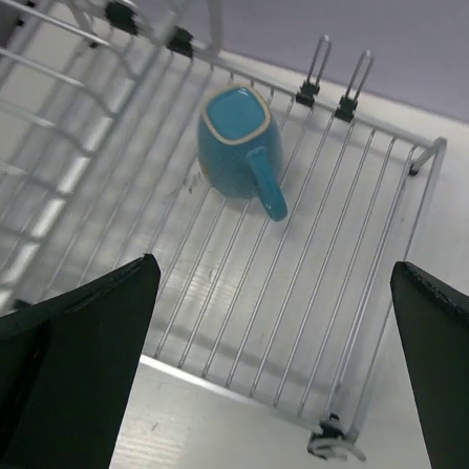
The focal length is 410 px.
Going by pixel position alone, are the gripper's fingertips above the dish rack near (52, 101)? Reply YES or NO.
NO
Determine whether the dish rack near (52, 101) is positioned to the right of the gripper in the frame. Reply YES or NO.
NO
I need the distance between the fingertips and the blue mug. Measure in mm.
About 195 mm
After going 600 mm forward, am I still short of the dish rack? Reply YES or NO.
NO
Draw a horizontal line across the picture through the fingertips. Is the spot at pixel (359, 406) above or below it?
Below
